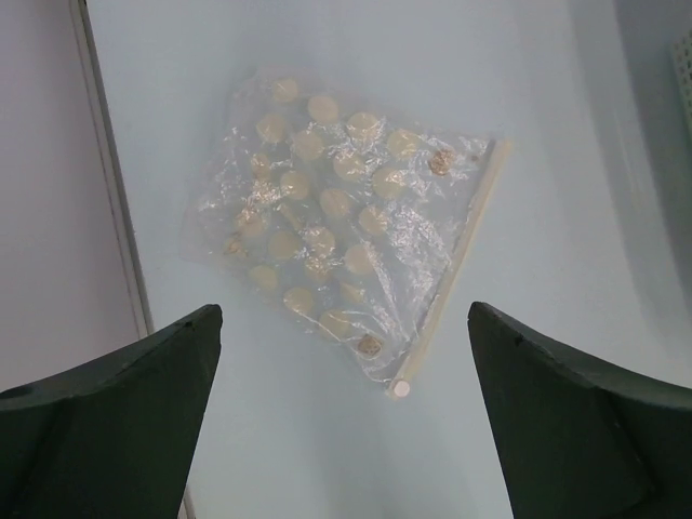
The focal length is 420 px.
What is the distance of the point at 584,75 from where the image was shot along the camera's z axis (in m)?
0.40

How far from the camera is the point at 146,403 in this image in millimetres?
95

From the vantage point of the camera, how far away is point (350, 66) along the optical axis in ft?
1.35

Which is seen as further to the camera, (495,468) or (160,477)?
(495,468)

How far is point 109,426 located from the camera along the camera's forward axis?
0.08 metres

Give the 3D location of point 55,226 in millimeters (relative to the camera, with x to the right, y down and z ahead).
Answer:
(-280, -26, 405)

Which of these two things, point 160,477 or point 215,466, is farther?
point 215,466

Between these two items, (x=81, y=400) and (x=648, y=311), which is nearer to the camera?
(x=81, y=400)

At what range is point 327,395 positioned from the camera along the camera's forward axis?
42.1cm

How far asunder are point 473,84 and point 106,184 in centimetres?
39.7

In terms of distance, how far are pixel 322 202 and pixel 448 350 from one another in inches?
7.41

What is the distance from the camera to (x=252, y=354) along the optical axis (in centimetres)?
42.6

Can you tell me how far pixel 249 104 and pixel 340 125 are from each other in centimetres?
9.2

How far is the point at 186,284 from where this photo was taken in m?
0.43

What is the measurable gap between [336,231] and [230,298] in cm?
12.5

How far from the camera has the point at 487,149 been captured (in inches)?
15.92

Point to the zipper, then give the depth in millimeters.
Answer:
(454,270), 409 millimeters

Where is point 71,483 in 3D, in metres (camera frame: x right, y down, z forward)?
(-0.047, 0.039, 0.071)
